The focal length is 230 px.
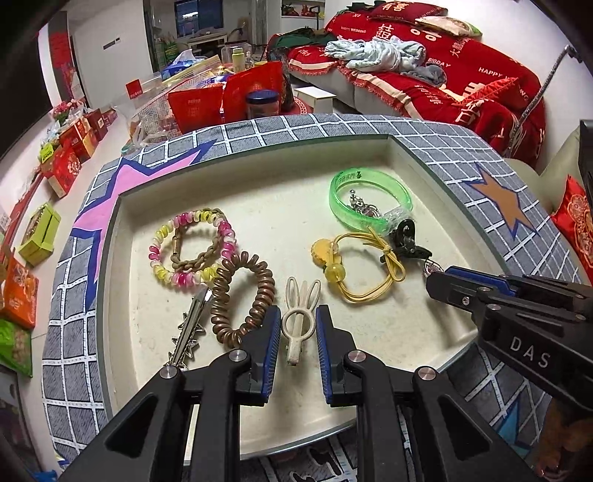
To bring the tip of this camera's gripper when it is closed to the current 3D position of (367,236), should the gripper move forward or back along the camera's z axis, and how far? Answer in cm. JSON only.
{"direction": "forward", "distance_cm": 2.9}

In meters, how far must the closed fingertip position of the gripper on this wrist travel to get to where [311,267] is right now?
0.04

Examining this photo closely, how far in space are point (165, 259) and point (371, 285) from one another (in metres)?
0.16

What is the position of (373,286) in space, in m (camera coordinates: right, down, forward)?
(0.052, 0.022, 0.152)

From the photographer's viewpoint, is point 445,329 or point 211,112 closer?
point 445,329

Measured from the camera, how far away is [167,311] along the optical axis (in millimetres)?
139

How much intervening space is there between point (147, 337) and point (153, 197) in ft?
0.40

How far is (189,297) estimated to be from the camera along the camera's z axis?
0.14 m

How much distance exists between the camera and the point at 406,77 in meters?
0.92

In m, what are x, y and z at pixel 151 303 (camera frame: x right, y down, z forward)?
(-0.110, 0.036, 0.141)

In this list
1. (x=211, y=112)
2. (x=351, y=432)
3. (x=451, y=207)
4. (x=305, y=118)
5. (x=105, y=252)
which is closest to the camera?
(x=351, y=432)

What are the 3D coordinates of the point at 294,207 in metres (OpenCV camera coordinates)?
(-0.004, -0.039, 0.191)

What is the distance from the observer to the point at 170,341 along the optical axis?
12.7 centimetres

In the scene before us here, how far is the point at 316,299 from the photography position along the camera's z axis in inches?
5.48

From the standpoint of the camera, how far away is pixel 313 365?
0.12 meters

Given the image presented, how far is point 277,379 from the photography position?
0.12 meters

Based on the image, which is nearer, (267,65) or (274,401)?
(274,401)

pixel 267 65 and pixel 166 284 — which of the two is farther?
pixel 267 65

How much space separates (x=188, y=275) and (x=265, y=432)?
4.38 inches

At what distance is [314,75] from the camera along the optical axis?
1455 millimetres

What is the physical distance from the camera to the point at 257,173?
19.9 centimetres

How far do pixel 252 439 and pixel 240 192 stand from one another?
0.635 ft

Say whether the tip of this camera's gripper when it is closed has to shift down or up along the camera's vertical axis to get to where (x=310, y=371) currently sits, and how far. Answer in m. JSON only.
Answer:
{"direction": "down", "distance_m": 0.034}

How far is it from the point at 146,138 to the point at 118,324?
658 mm

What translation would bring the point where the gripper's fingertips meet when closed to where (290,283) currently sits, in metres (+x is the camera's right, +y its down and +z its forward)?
(-0.006, -0.016, 0.015)

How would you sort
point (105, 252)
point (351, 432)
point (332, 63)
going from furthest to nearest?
1. point (332, 63)
2. point (105, 252)
3. point (351, 432)

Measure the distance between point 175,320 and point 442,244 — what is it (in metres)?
0.23
